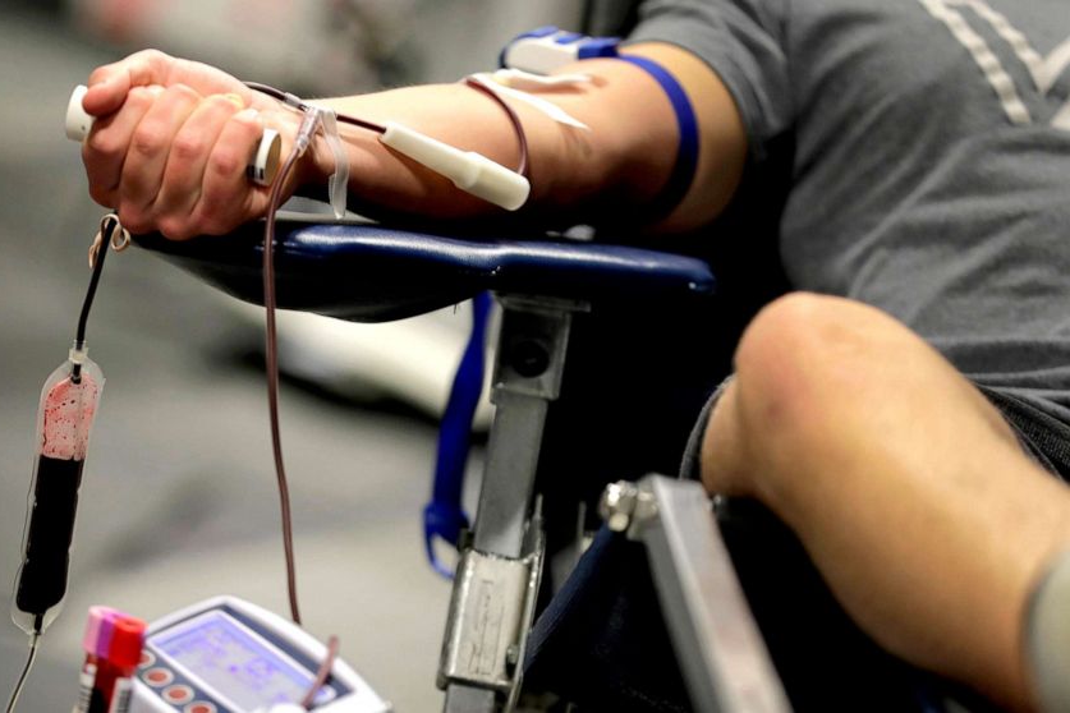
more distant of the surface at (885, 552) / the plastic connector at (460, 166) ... the plastic connector at (460, 166)
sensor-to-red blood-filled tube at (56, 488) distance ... 1.10 meters
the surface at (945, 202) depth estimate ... 1.34 meters
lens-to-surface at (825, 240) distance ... 1.42 meters
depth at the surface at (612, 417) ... 1.36 meters
